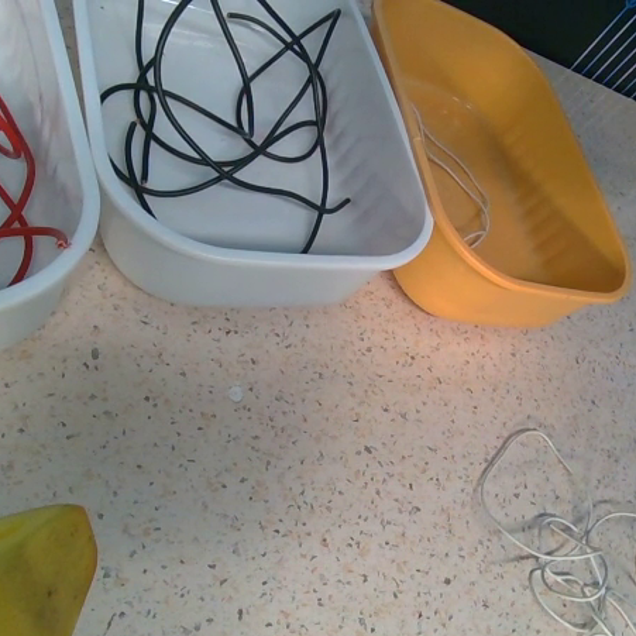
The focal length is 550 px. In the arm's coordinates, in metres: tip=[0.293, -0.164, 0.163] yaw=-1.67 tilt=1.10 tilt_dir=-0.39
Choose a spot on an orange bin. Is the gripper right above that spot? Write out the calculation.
Orange bin: pixel (549, 260)
Going straight down, the gripper lands at: (169, 608)
Gap right in the image ≈ 0.224 m
Gap up in the image ≈ 0.242 m
Image right, in the arm's axes = (cos(yaw), sin(yaw)) = (cos(-1.67), sin(-1.67)) = (-0.099, -0.995)
Image up, in the arm's axes = (-sin(yaw), cos(yaw)) = (0.995, -0.099)
Move = gap right × image right + gap up × image up = 0.224 × (-0.099, -0.995) + 0.242 × (0.995, -0.099) = (0.219, -0.247) m
Goal = tip + move = (0.293, -0.164) + (0.219, -0.247) = (0.512, -0.411) m
Length of the move = √(0.219² + (-0.247)²) = 0.330 m
Lined up (within 0.02 m)? 0.330 ≥ 0.02, so no
